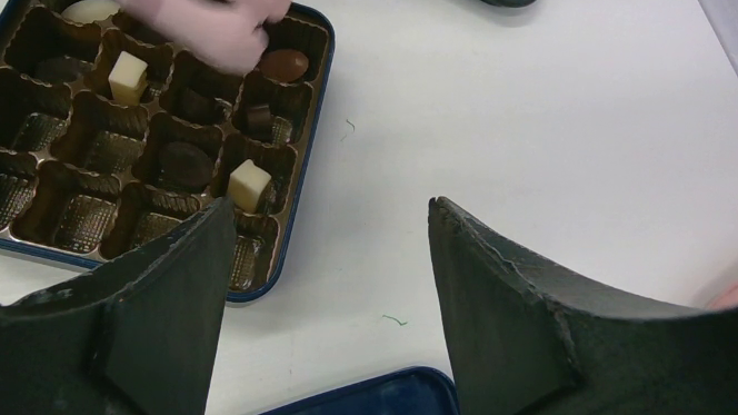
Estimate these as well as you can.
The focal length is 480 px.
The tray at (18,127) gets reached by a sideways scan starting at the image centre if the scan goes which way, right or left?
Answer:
left
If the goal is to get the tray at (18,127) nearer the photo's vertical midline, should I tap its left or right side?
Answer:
left
